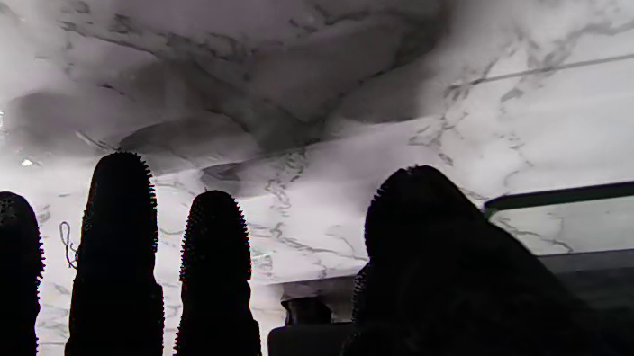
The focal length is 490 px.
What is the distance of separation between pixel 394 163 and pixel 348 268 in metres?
0.095

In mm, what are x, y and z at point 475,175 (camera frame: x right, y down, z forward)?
(49, -1, 172)

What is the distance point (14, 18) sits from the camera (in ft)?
0.293

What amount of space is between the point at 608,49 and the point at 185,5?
3.74 inches

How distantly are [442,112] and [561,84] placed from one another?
1.07 inches

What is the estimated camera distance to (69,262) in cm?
20.4

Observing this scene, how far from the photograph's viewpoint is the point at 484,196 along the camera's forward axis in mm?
186

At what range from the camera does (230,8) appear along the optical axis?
9.7cm

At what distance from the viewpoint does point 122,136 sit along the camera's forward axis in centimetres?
12.9

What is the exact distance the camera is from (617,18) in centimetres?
11.6

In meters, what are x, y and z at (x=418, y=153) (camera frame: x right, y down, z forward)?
(0.029, -0.008, 0.155)

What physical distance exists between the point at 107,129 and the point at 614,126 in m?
0.139

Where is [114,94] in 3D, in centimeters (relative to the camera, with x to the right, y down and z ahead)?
(-5.0, -2.0, 11.4)

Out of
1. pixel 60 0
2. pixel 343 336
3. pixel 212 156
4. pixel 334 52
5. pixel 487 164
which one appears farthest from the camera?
pixel 343 336

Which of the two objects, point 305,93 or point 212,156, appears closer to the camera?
point 305,93

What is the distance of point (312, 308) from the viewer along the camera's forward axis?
28.0cm

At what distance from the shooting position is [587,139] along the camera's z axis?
0.160m

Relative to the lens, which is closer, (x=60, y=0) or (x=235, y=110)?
(x=60, y=0)

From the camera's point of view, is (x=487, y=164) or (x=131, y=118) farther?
(x=487, y=164)

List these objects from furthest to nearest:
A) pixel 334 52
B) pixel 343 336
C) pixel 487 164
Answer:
1. pixel 343 336
2. pixel 487 164
3. pixel 334 52

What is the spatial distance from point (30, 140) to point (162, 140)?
0.123 feet

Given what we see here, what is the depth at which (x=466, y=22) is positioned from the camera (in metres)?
0.110
